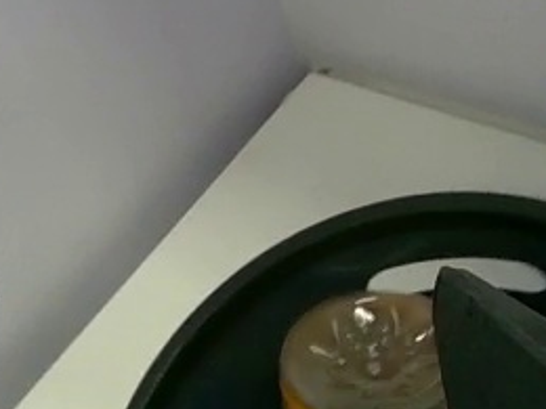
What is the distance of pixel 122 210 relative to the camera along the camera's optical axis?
68.2 centimetres

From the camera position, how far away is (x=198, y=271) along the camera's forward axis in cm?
64.5

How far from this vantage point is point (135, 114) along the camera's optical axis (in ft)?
2.158

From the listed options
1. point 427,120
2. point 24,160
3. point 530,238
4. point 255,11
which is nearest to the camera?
point 530,238

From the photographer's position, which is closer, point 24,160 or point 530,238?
point 530,238

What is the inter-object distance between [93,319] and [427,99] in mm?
322

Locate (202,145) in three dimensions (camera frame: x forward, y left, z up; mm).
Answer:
(719, 61, 51)

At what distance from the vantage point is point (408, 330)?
10.83 inches

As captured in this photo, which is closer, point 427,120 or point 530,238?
point 530,238

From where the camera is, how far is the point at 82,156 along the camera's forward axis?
0.638 metres

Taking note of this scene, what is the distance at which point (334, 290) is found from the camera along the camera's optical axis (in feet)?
0.973

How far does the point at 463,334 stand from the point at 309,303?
6.51 inches

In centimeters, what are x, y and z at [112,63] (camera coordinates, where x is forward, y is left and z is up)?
(62.7, 12.3, 10.7)

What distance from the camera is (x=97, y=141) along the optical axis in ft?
2.108

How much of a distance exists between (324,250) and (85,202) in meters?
0.404

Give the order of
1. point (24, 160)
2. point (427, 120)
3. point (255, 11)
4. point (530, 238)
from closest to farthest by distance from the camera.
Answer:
point (530, 238), point (24, 160), point (427, 120), point (255, 11)

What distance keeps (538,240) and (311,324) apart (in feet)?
0.260

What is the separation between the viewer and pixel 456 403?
136 millimetres

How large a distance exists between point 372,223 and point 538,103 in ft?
1.161

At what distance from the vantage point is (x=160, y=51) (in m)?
0.654

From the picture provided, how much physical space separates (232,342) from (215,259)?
35.8 cm

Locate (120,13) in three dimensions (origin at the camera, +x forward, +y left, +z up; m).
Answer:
(0.617, 0.115, 0.144)

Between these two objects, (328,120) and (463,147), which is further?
(328,120)
